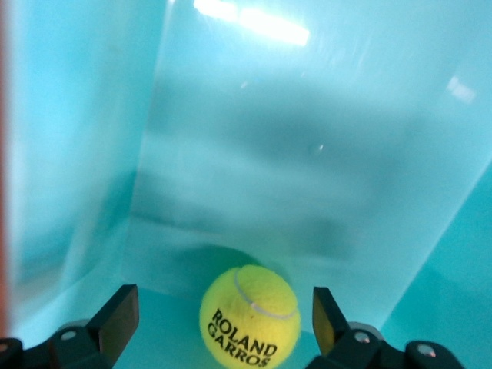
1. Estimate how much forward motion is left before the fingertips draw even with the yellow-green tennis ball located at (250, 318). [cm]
about 1.3 cm
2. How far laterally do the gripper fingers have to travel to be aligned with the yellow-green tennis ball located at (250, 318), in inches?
right: 0.5 in
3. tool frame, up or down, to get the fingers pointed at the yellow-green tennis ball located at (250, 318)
down
